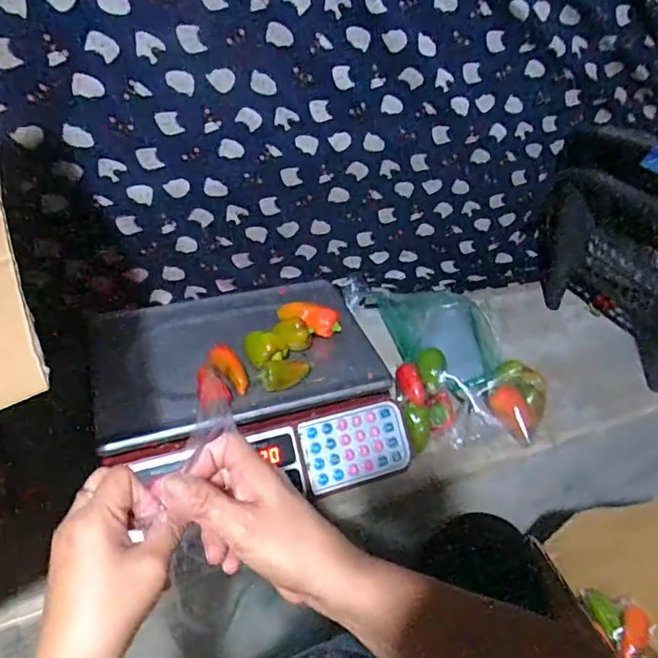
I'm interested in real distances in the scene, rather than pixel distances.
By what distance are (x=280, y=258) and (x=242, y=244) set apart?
7.3 cm

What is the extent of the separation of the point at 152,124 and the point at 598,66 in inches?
28.11

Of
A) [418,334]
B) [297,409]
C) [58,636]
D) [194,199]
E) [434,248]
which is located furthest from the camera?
[434,248]

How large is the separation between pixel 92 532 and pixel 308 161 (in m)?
0.62

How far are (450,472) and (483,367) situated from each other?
198 millimetres

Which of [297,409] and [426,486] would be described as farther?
[426,486]

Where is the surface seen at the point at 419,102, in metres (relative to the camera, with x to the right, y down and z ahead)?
(0.136, -0.338, 0.798)

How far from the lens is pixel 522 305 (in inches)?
38.78

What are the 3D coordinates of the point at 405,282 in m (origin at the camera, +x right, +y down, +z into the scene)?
(0.144, -0.087, 1.008)

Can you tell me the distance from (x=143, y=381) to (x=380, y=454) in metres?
0.33

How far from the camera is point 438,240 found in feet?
3.25

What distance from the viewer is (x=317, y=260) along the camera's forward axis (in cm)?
91.5

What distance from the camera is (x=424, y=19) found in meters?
0.72

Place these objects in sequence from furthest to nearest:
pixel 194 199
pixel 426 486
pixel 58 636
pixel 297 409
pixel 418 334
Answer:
pixel 418 334
pixel 194 199
pixel 426 486
pixel 297 409
pixel 58 636

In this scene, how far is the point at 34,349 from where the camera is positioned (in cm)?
33.5

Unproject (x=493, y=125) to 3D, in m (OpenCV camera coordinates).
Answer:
(0.271, -0.334, 0.879)

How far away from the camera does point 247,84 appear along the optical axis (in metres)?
0.69

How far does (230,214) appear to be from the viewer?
799 millimetres

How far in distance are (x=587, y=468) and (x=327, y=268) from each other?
538mm

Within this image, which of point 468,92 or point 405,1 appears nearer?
point 405,1

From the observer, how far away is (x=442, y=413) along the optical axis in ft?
2.34

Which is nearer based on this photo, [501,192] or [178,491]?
[178,491]

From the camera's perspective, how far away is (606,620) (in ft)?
2.83
